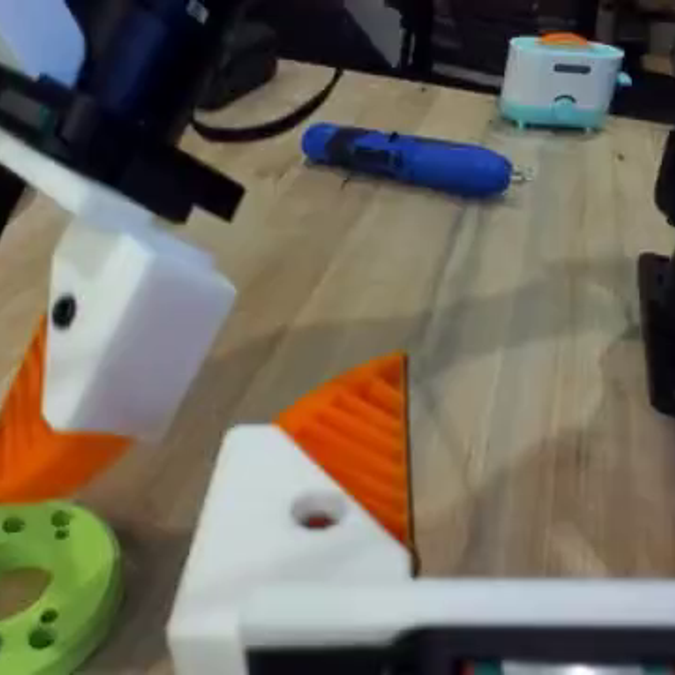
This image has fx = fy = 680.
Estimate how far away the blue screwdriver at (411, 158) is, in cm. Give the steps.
Actual size ≈ 4.2 cm
Edge pixels: (408, 182), (415, 137)
Size in pixels = √((415 - 408)² + (182 - 137)²) = 46 px
Depth = focal length · actual size / size in pixels = 680 · 4.2 / 46 = 62.1 cm
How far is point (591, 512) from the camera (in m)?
0.36
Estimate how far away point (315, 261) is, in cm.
53.6
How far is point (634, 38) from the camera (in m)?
1.99
